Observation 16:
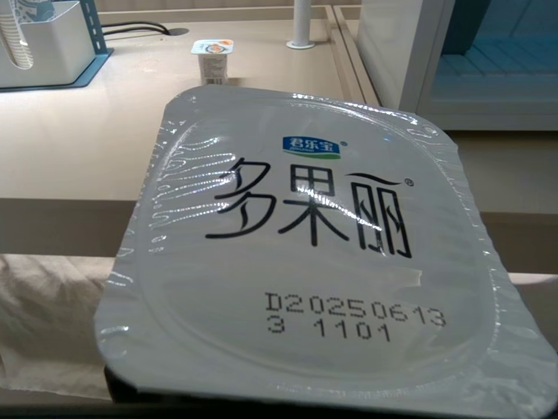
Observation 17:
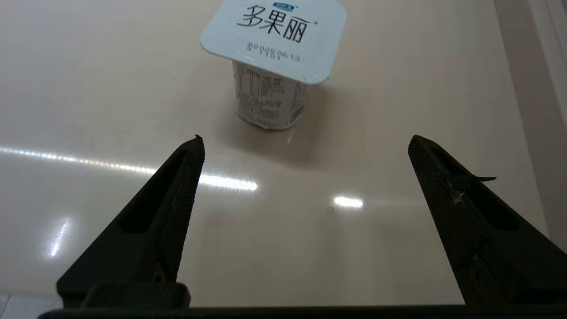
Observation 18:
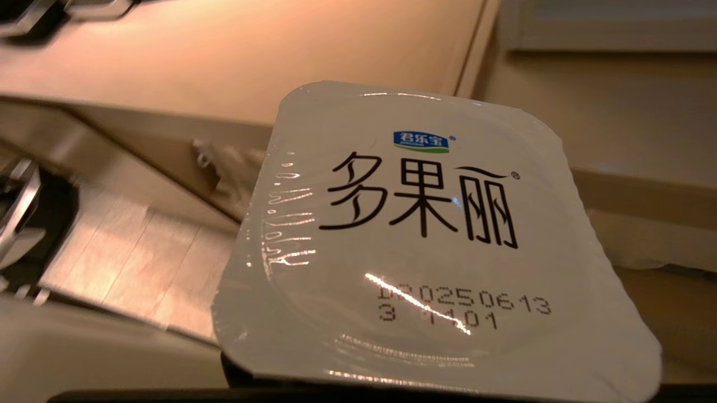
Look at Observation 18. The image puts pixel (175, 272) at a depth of 1.599m.
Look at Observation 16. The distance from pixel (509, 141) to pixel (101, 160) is 0.489m.
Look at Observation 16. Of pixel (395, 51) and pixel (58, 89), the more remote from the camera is pixel (58, 89).
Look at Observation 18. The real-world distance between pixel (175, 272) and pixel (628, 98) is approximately 1.700m.
